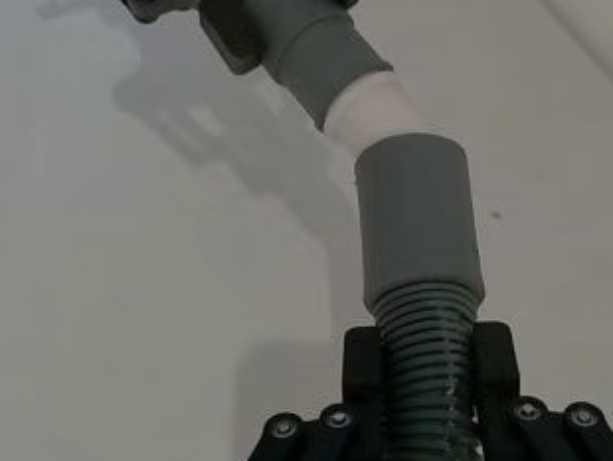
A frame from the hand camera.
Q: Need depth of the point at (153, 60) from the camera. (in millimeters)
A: 350
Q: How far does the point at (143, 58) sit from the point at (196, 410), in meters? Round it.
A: 0.16
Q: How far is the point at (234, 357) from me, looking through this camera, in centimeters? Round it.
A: 29
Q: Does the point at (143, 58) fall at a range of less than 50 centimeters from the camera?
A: Yes.
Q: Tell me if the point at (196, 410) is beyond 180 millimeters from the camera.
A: Yes.
